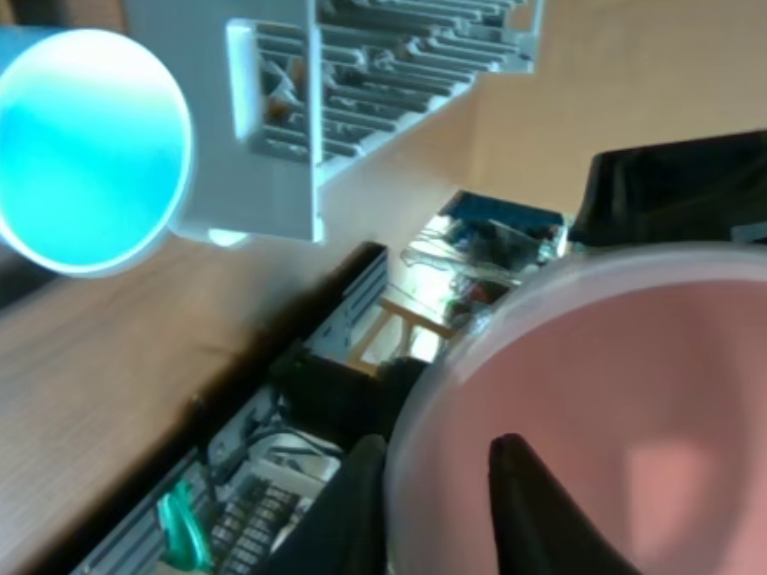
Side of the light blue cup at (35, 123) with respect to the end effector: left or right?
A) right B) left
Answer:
B) left
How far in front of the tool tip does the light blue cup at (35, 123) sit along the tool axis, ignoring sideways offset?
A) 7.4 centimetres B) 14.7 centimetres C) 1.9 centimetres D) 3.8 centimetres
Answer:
B) 14.7 centimetres
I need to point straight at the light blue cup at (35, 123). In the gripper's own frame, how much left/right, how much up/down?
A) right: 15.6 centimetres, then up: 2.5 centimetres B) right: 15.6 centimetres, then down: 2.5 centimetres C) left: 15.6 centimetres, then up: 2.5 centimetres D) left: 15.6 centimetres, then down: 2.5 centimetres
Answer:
C) left: 15.6 centimetres, then up: 2.5 centimetres
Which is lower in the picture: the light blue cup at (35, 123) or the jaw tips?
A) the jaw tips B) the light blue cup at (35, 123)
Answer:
A) the jaw tips
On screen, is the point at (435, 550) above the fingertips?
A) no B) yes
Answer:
A) no
